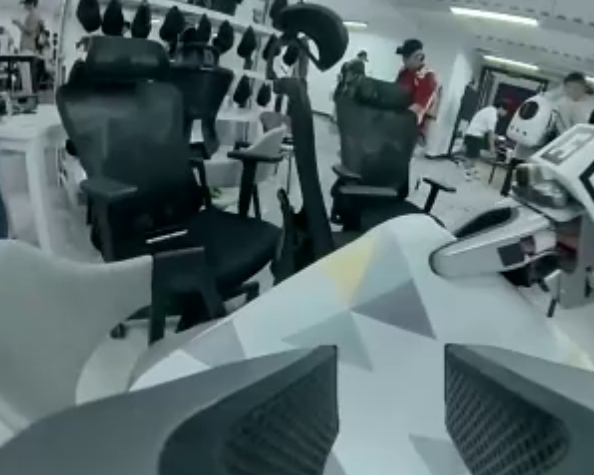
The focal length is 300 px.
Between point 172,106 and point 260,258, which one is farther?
point 172,106

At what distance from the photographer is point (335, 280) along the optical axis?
256 millimetres

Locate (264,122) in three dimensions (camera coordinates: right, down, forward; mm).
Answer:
(-333, -1022, 2704)

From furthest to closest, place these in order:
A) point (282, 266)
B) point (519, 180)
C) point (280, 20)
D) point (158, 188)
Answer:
point (158, 188)
point (282, 266)
point (280, 20)
point (519, 180)

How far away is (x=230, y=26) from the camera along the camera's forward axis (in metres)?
2.19

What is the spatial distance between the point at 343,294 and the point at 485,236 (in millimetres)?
126

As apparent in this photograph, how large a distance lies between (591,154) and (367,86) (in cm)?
162.2

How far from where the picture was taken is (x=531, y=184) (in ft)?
0.66

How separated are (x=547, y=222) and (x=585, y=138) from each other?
80 millimetres

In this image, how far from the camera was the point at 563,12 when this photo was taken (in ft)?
7.37

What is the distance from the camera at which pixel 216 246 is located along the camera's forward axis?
1061 millimetres

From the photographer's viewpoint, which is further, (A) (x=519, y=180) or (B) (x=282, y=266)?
(B) (x=282, y=266)

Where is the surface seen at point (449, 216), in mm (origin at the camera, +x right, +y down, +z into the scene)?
(1538, -194, 2804)

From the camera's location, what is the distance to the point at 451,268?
0.22 meters

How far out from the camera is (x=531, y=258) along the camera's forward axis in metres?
0.19

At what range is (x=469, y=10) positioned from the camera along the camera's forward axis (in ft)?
9.02

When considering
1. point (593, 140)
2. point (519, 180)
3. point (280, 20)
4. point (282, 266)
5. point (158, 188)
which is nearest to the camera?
point (593, 140)

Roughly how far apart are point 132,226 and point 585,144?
131.4 centimetres

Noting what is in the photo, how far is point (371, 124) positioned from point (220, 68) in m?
1.10

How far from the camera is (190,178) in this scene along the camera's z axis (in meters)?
1.31

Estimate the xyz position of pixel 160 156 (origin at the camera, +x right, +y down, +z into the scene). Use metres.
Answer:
(-0.553, -0.303, 1.208)

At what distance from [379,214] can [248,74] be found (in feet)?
6.59

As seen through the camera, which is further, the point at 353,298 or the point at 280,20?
the point at 280,20
